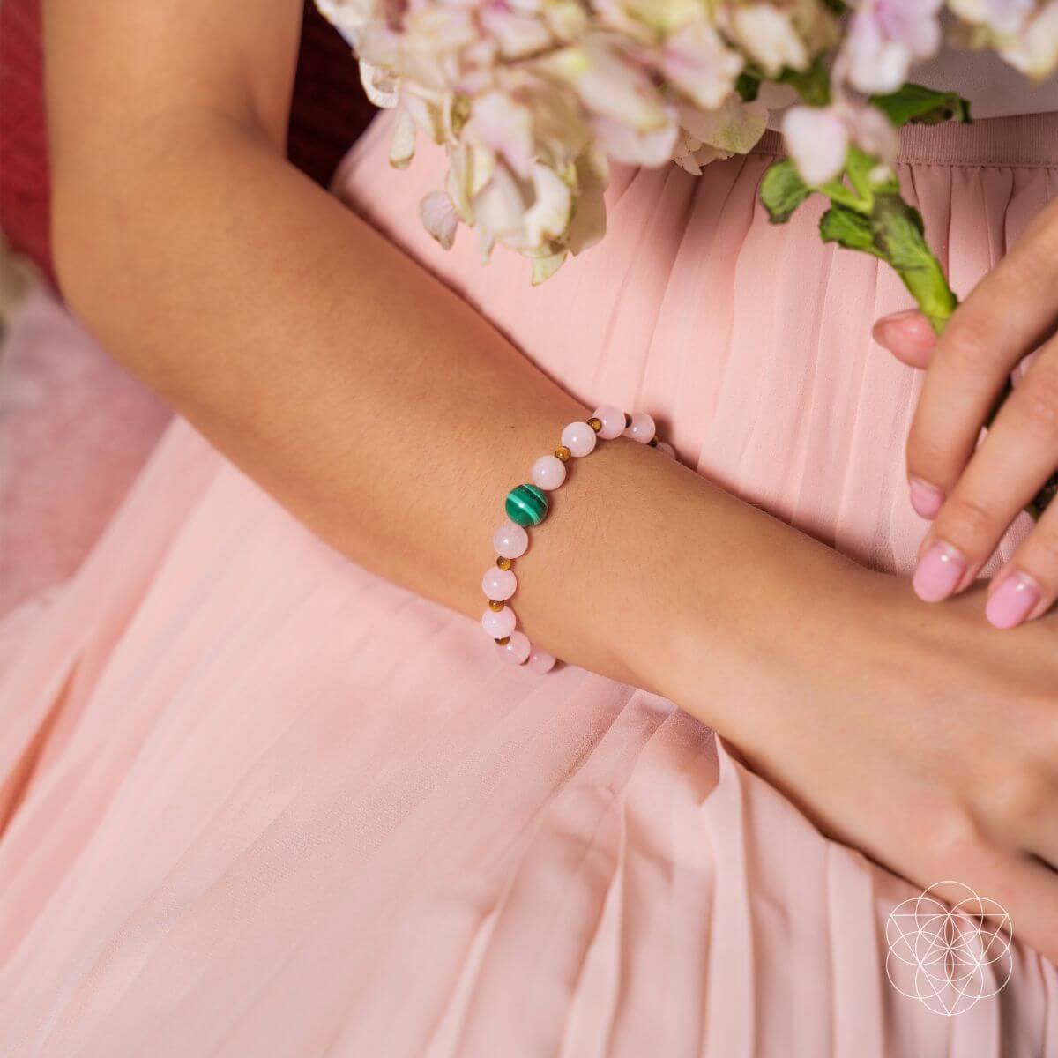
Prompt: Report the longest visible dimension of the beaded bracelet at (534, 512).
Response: Estimated 2.4 in.

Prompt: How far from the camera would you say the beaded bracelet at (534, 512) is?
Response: Estimated at 14.0 in.

